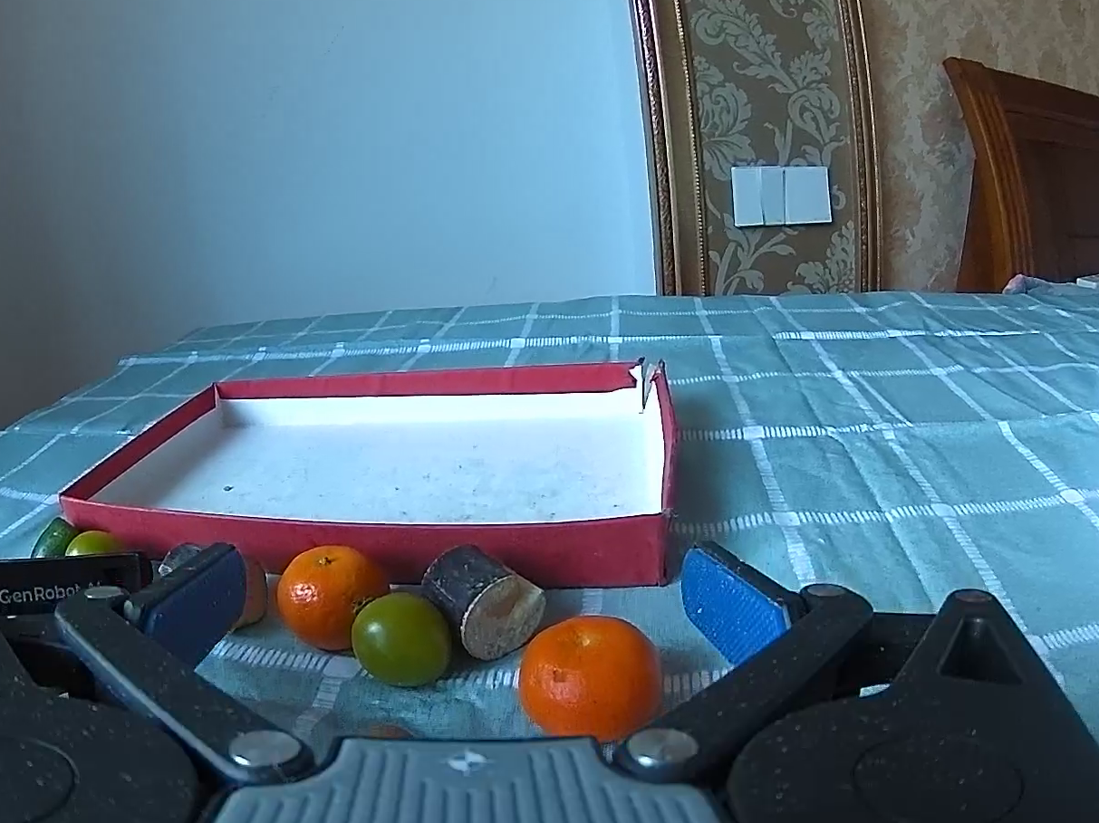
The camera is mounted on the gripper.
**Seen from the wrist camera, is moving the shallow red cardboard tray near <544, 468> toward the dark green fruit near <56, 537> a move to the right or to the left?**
left

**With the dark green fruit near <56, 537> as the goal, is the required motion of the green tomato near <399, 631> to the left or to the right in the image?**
left

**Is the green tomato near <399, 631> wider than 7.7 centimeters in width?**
nope

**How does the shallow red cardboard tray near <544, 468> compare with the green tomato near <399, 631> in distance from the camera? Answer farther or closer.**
farther

